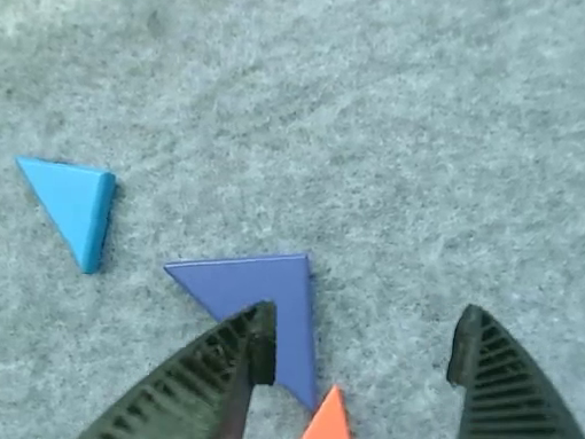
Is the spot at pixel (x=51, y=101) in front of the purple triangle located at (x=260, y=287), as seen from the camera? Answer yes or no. no
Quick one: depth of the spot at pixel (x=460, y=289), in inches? 6 inches
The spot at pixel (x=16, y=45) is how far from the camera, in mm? 197 millimetres
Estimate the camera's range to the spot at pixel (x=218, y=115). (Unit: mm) 182 millimetres
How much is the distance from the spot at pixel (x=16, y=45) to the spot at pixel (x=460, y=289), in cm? 18 centimetres
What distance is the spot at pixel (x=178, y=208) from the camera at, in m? 0.18 metres
